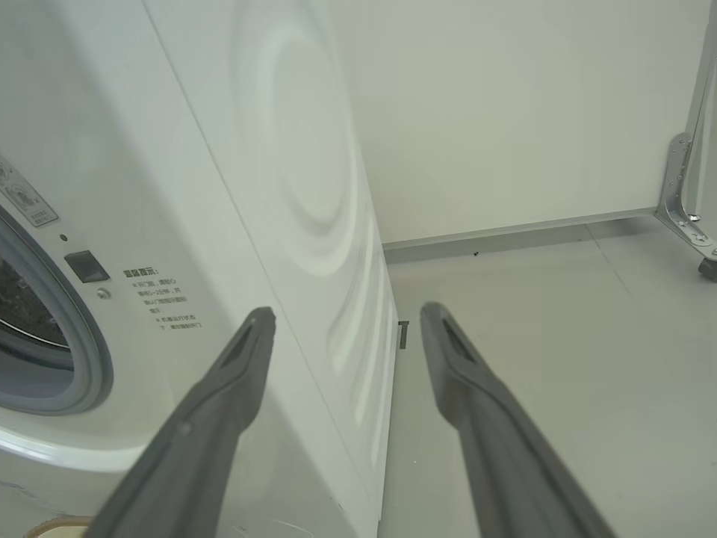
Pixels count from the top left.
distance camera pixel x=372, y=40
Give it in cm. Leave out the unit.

65.3

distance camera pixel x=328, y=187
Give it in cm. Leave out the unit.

40.2

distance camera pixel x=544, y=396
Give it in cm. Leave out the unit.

58.0

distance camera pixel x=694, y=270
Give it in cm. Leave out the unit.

71.1

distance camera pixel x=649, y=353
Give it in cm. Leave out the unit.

59.6

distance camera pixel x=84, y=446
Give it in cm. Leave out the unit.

40.2

